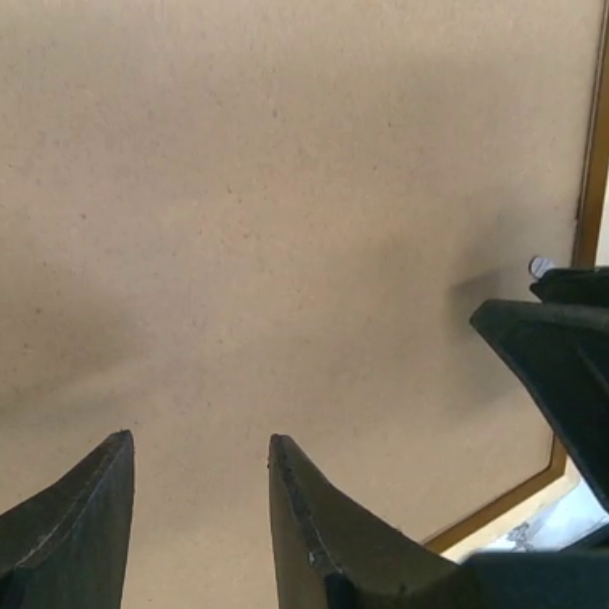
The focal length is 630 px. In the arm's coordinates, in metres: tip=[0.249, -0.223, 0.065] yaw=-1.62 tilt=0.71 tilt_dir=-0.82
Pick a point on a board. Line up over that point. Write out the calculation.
Board: pixel (192, 184)
Going straight down, the gripper lands at: (134, 388)
Offset right in the image ≈ 0.019 m
Offset up in the image ≈ 0.056 m
Image right, in the arm's axes = (cos(yaw), sin(yaw)) = (cos(-1.62), sin(-1.62)) = (-0.049, -0.999)
Image up, in the arm's axes = (-sin(yaw), cos(yaw)) = (0.999, -0.049)
Move = offset right · image right + offset up · image up = 0.019 · (-0.049, -0.999) + 0.056 · (0.999, -0.049) = (0.055, -0.022) m
Goal = tip + move = (0.249, -0.223) + (0.055, -0.022) = (0.304, -0.245) m
Distance to move = √(0.055² + (-0.022)²) = 0.059 m
Lined up to begin with (within 0.02 m)? 0.059 ≥ 0.02, so no
